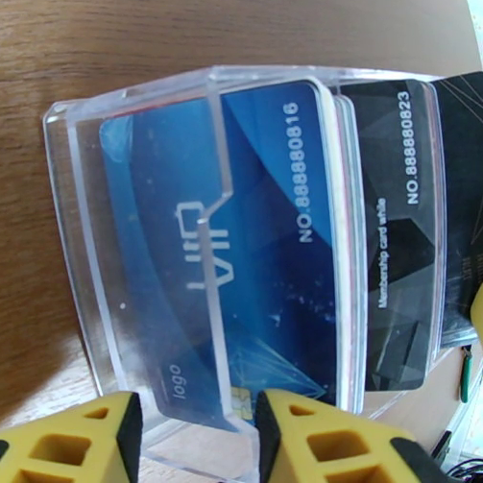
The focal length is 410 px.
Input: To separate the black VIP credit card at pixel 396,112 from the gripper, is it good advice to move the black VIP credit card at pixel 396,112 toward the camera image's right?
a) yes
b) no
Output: a
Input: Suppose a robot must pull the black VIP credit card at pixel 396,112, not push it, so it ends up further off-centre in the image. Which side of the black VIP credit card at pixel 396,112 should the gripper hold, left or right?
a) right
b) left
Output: a
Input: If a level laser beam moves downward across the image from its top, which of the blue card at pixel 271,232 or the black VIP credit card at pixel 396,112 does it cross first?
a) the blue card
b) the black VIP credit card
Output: b
